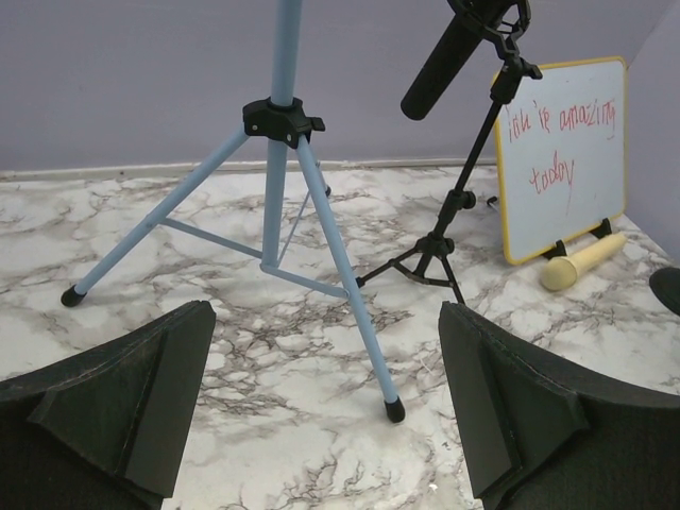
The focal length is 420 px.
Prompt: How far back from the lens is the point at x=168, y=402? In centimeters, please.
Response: 11.2 cm

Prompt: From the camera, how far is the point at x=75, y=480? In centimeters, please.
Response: 7.4 cm

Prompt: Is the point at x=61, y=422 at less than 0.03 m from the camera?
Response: no

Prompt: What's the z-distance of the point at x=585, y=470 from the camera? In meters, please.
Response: 0.062 m

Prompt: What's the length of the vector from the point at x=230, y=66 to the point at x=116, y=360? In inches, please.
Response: 24.1 in

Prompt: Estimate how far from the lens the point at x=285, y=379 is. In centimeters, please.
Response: 45.8 cm

